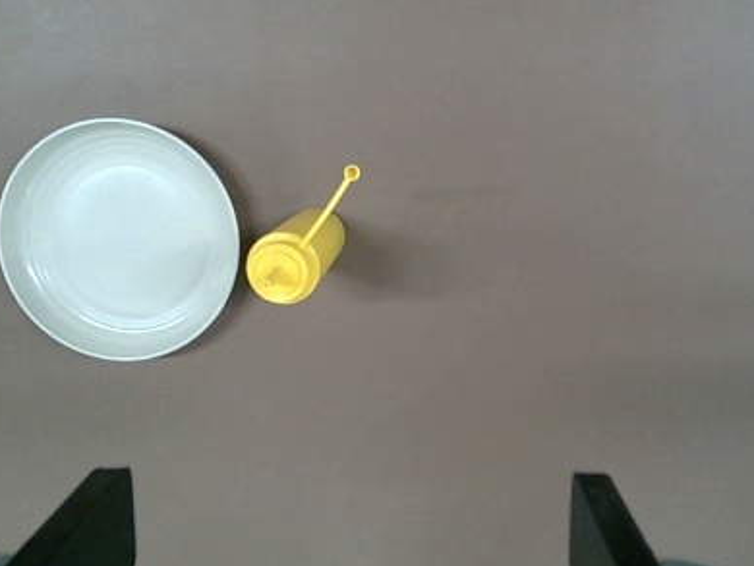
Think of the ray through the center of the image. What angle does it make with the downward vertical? 14°
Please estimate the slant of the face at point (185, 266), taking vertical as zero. 85°
